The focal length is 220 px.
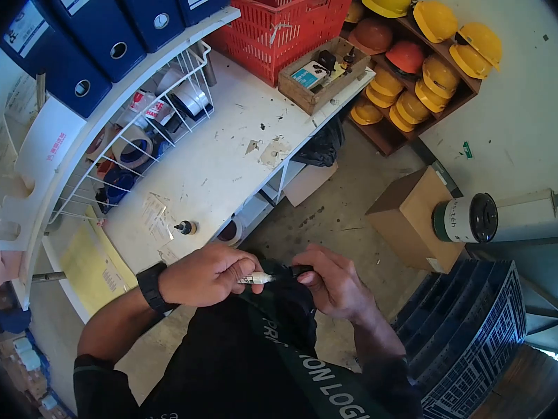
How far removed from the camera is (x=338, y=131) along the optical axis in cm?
78.4

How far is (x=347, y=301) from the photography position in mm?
233

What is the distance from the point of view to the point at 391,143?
1390 mm

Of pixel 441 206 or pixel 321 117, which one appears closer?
pixel 321 117

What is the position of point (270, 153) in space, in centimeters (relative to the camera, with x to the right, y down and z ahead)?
(-2.0, -12.3, 46.5)

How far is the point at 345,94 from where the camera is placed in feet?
1.60

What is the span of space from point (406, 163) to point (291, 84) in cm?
143.1

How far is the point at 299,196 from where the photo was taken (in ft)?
3.27

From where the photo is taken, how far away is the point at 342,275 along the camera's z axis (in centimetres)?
23.0

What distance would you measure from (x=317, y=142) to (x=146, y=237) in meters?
0.66

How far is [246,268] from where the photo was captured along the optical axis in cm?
24.0

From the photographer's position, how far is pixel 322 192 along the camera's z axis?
141.9cm

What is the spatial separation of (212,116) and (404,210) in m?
0.94

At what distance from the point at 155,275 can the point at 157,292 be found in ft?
0.07

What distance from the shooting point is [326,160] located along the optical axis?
0.80m

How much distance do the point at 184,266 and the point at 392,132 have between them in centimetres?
162.0

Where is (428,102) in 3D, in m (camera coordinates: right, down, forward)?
(0.722, -0.520, 0.761)

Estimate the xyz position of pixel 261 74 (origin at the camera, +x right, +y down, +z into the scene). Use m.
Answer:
(-0.046, -0.343, 0.472)

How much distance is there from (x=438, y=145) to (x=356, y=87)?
119.8 cm
